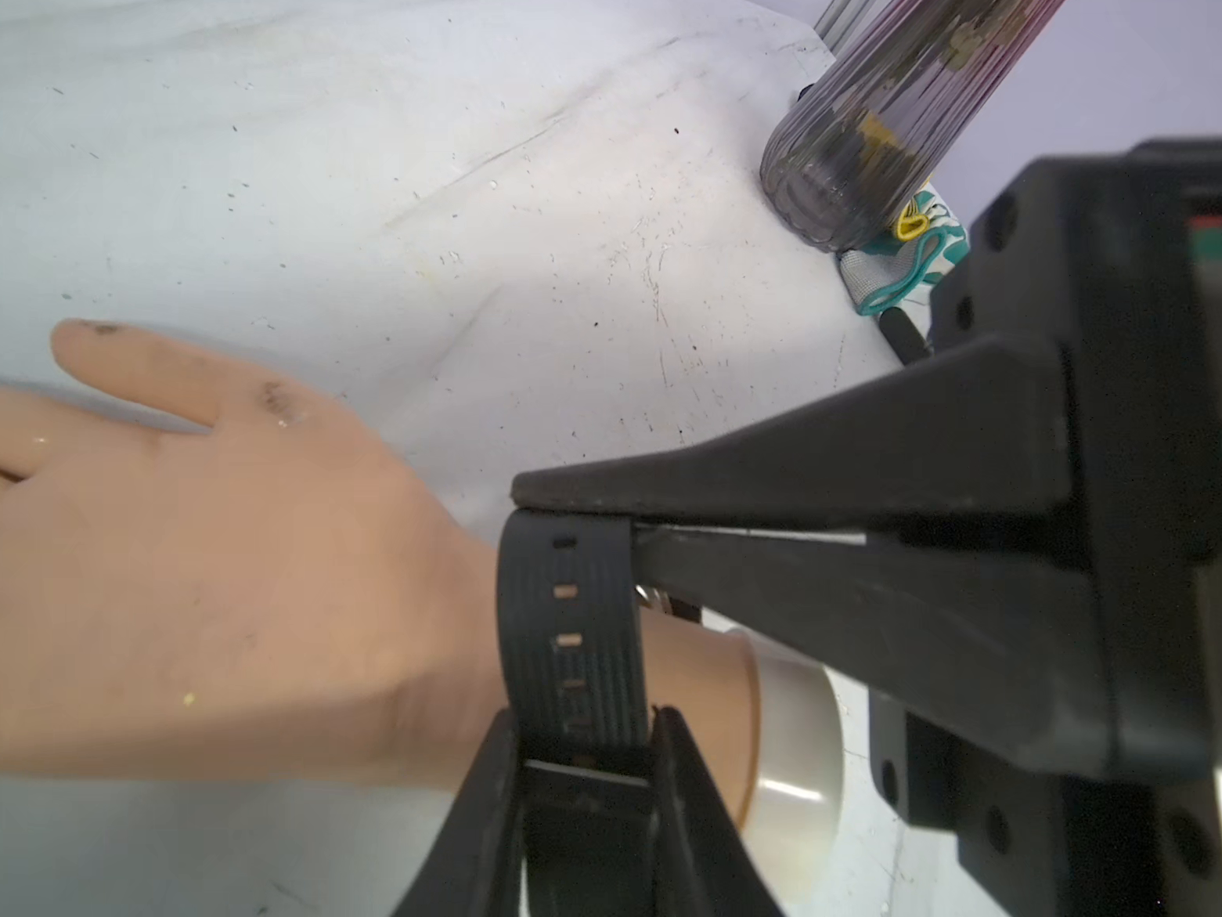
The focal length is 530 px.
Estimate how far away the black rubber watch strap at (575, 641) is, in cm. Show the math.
Real size: about 2.2 cm
Edges: (500, 648), (638, 636)
Size in pixels = sqrt((638 - 500)^2 + (648 - 636)^2) = 139 px
Depth = focal length * real size / size in pixels = 530 * 2.2 / 139 = 8.4 cm
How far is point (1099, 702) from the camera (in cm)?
5.6
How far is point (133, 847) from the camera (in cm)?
11.1
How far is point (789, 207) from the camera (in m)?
0.37
